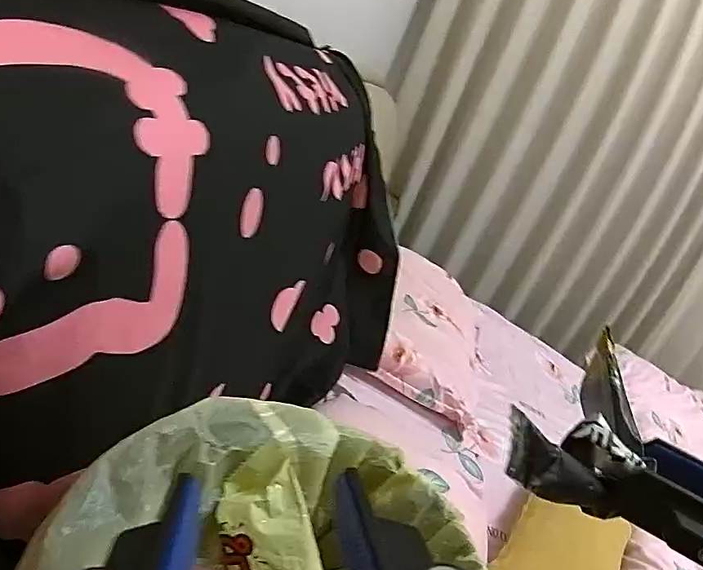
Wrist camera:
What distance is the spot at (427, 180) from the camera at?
191.0cm
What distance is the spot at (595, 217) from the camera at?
179.0cm
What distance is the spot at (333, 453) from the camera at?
25.6cm
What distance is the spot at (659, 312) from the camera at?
183.5cm
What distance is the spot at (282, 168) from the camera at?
47.0cm
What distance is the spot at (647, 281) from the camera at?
181.5cm
